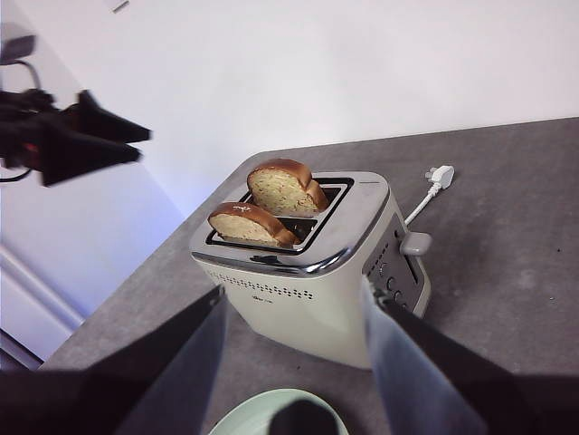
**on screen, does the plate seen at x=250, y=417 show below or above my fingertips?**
below

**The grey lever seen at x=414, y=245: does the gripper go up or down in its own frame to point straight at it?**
down

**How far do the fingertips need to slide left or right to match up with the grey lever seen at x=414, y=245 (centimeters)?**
right by 12.0

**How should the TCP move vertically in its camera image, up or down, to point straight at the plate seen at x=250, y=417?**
down

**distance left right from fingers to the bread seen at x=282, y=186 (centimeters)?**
left by 1.6

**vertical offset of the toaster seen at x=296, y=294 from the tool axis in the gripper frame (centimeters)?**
down by 14.6

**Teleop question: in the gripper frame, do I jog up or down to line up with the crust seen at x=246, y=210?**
down

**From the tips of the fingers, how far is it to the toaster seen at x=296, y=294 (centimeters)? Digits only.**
27.6

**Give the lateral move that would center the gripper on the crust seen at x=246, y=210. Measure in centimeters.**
left by 5.2

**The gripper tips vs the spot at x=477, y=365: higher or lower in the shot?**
higher

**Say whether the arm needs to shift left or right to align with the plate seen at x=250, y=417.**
left

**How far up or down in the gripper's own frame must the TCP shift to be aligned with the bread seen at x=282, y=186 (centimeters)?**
down by 6.7

